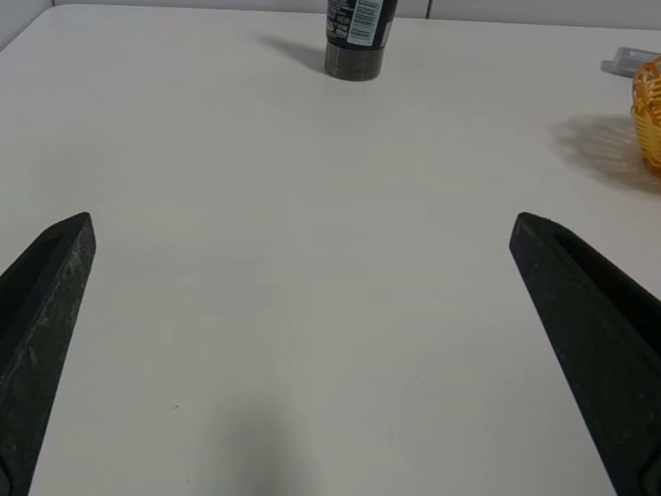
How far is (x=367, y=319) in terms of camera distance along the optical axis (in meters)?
0.273

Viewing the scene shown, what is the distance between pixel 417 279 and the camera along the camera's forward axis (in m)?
0.298

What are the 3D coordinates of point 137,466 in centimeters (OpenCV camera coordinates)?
(-7.1, 8.0, 20.2)

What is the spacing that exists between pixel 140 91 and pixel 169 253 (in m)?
0.202

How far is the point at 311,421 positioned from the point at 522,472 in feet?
0.260

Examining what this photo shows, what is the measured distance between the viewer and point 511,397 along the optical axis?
9.76 inches

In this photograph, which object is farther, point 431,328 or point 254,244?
point 254,244

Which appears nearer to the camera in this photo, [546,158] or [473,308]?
[473,308]

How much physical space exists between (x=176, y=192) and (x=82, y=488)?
0.611 feet

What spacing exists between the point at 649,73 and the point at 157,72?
1.209 ft

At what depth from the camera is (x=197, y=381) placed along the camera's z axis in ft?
0.771

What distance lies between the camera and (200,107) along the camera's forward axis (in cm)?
42.3

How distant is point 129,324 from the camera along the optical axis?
0.832 ft

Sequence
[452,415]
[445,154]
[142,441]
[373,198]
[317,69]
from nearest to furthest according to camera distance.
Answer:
[142,441], [452,415], [373,198], [445,154], [317,69]

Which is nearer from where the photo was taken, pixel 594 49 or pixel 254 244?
pixel 254 244

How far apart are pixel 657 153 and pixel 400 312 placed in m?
0.215

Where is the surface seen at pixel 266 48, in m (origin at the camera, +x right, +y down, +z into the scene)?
(-0.060, -0.184, 0.523)

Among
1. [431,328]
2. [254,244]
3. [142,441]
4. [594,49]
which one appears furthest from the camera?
[594,49]

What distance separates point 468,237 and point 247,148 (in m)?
0.155

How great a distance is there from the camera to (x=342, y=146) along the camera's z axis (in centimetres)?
39.7

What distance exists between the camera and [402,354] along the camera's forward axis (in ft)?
0.849

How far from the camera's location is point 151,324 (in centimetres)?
25.5

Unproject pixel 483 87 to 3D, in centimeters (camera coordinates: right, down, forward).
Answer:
(12.6, -13.4, 49.5)
